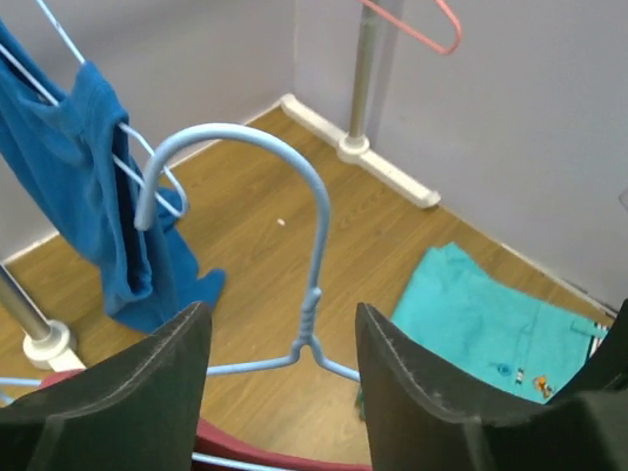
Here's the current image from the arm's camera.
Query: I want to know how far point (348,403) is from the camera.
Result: 22.6 in
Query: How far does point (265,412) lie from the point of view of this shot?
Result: 22.0 in
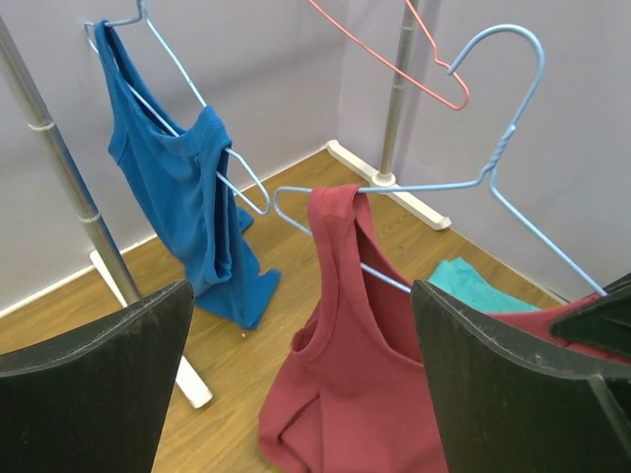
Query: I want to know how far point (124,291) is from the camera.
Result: 22.3 in
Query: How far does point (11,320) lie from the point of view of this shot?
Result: 25.5 in
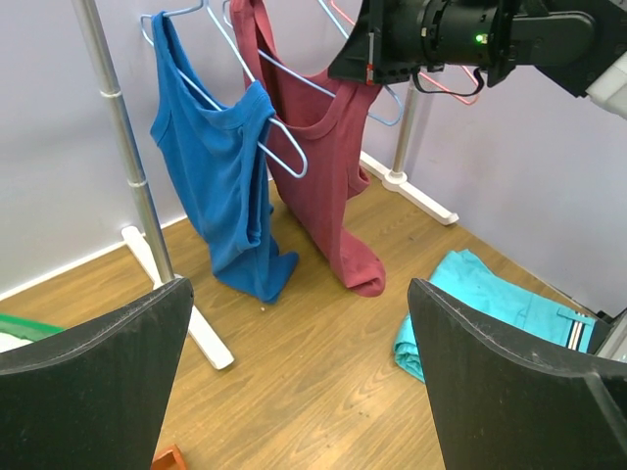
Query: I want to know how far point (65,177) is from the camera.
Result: 25.2 in
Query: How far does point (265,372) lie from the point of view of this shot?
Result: 24.0 in
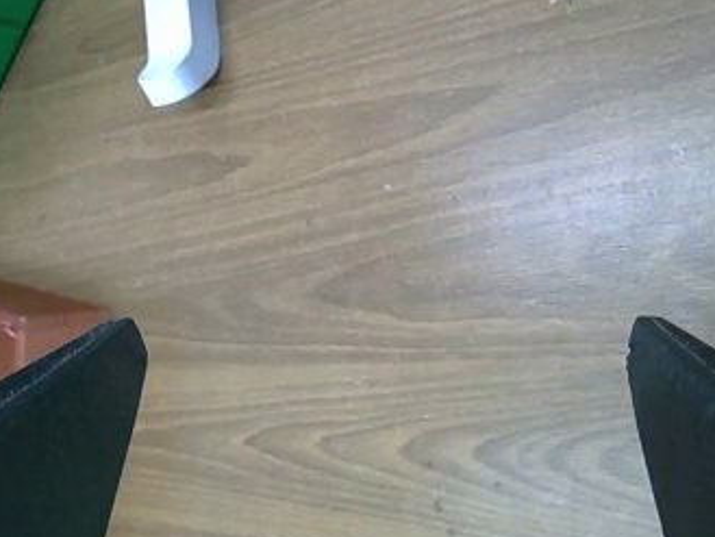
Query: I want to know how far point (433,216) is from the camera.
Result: 13.1 in
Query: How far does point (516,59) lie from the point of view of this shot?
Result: 12.0 in
